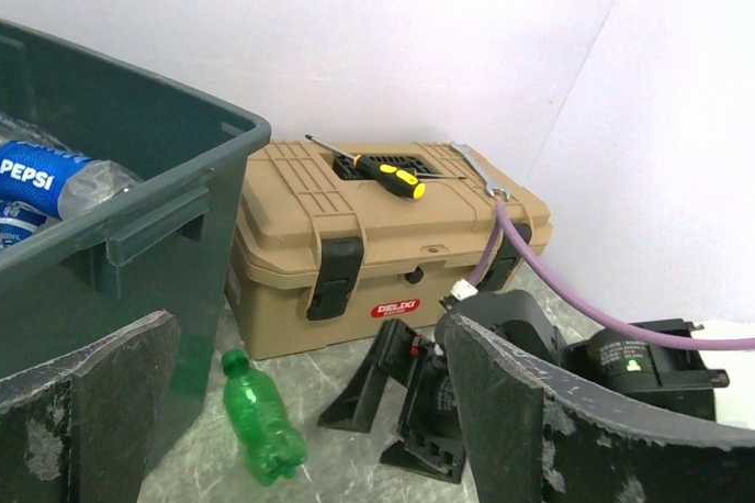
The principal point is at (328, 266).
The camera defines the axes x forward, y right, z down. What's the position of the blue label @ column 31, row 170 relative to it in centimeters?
(37.8, -24.0, -7.7)
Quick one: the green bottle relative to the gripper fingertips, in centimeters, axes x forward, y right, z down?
(31.7, -5.2, 15.2)
